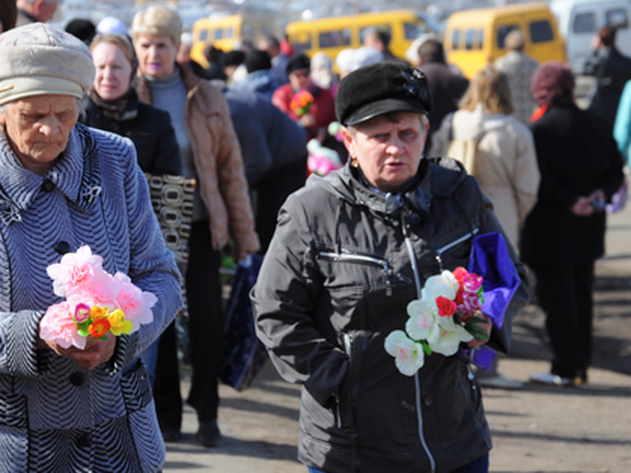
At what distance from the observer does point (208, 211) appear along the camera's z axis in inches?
213

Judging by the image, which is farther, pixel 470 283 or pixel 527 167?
pixel 527 167

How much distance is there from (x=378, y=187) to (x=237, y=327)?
9.97ft

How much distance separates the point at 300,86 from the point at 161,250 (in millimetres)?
6660

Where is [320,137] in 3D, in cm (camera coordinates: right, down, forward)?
(4, -83, 892)

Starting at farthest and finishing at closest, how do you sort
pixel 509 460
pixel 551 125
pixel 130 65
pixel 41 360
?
1. pixel 551 125
2. pixel 509 460
3. pixel 130 65
4. pixel 41 360

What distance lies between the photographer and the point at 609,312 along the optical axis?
9342 mm

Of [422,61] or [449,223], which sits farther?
[422,61]

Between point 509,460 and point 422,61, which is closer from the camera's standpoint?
point 509,460

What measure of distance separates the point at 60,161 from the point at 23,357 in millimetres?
504

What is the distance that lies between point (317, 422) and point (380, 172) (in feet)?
2.35

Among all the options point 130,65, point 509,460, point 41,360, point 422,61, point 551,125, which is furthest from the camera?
point 422,61

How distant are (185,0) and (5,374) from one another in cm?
5461

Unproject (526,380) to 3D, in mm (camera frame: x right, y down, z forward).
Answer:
(1472, 1005, 7491)

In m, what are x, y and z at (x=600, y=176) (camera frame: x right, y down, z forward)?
(1.91, -0.40, 7.19)

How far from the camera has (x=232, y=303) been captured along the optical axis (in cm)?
592

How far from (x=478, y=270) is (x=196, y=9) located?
43.9m

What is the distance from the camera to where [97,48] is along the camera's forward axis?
4.80 metres

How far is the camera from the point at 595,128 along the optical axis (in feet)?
23.2

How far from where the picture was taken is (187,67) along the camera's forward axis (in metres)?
5.60

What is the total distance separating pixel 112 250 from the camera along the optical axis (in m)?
2.66

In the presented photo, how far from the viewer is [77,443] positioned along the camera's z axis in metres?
2.62

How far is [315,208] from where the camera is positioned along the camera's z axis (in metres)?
2.95
